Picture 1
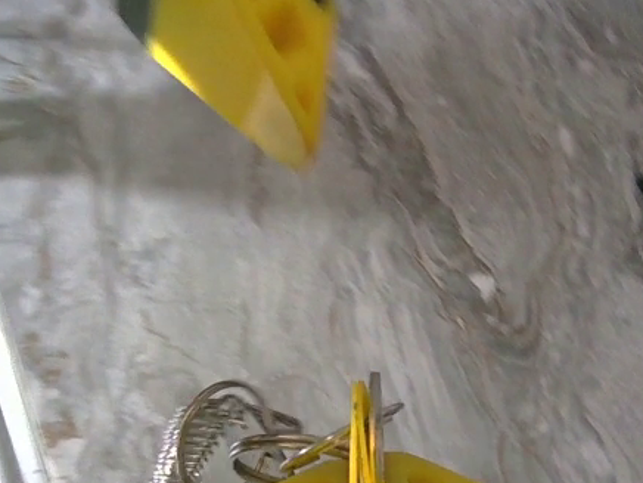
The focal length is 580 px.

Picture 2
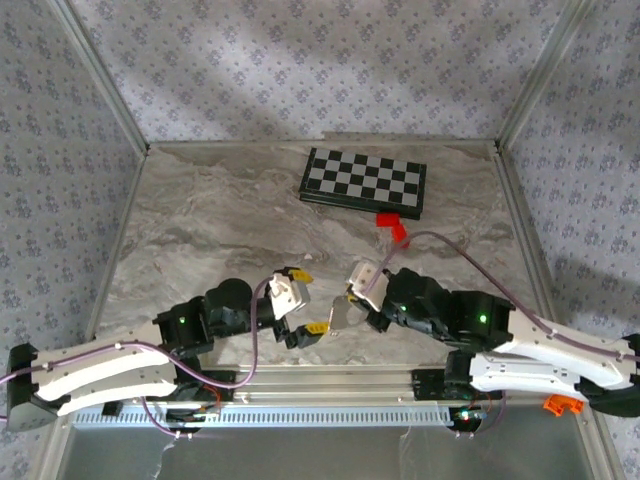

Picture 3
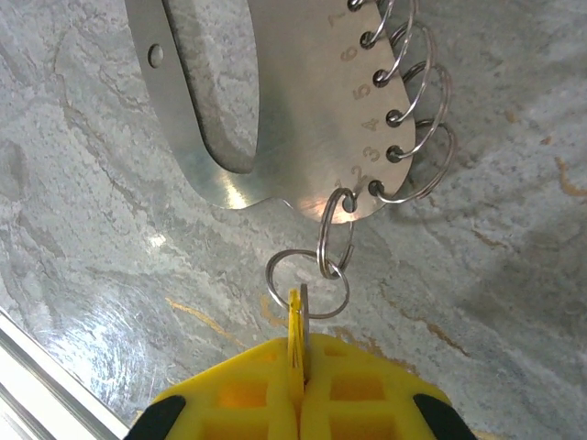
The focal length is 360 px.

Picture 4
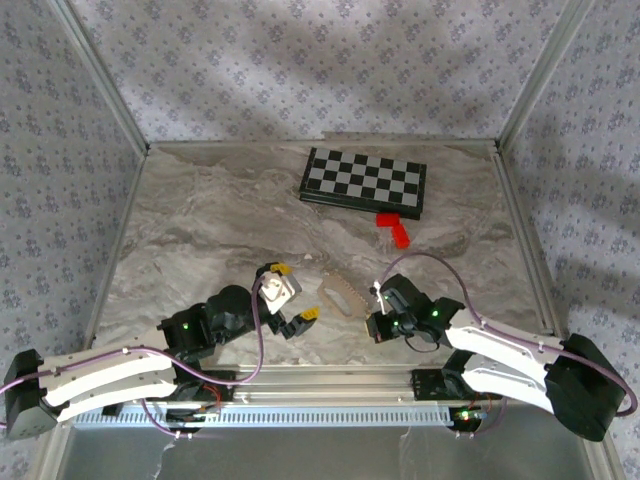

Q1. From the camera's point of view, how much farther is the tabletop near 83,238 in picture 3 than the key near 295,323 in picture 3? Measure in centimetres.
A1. The tabletop near 83,238 in picture 3 is 7.7 cm farther back.

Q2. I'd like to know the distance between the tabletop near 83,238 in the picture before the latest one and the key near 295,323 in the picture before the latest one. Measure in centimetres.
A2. It's about 11.9 cm.

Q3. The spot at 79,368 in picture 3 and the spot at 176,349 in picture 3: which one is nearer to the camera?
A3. The spot at 176,349 in picture 3, I think.

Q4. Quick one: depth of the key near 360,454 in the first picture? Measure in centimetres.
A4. Depth: 7.1 cm.

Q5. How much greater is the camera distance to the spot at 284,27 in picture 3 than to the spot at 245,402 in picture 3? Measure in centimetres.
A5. The spot at 284,27 in picture 3 is 3.2 cm farther back.

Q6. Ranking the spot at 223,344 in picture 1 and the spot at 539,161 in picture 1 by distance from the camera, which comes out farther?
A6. The spot at 539,161 in picture 1.

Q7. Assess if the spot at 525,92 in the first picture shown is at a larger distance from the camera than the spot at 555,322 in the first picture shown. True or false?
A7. true

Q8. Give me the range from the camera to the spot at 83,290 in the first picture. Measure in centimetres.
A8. Around 36.4 cm.

